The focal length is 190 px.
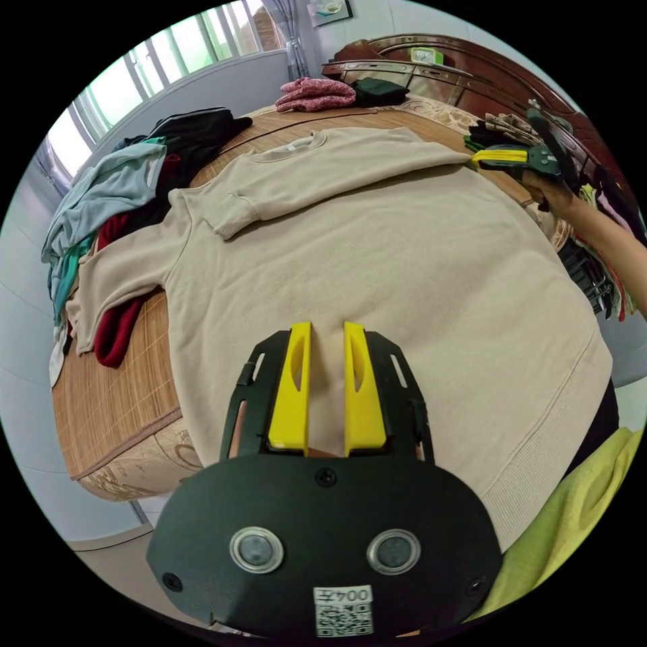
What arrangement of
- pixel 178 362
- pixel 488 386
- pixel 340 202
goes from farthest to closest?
pixel 340 202 → pixel 178 362 → pixel 488 386

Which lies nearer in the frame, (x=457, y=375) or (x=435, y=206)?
(x=457, y=375)

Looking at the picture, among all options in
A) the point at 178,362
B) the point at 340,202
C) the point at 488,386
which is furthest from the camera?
the point at 340,202

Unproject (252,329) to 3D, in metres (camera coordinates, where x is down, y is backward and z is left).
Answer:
(0.001, -0.227, 0.091)

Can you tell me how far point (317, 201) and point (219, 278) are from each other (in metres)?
0.205

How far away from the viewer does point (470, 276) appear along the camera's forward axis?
0.214 metres

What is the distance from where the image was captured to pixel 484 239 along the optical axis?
0.227 m

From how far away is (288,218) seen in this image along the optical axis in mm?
279

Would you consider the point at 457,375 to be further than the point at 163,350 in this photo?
No

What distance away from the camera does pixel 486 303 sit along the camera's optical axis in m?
0.199

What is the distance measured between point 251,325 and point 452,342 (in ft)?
0.803

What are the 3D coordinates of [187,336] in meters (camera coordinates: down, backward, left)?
(0.011, -0.229, 0.195)

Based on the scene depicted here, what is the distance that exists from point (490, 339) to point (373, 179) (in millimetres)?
320

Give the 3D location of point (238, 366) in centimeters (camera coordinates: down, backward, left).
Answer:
(4.5, -21.4, 10.6)

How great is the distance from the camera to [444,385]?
0.178m

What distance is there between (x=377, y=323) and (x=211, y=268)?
0.267 metres

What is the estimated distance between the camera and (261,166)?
379 mm

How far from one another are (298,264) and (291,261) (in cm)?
1.2

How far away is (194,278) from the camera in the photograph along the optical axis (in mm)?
265

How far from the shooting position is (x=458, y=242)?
0.231 meters

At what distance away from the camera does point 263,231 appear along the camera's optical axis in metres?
0.277

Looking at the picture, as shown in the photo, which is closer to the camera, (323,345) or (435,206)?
(323,345)

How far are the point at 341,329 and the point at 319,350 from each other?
34 millimetres
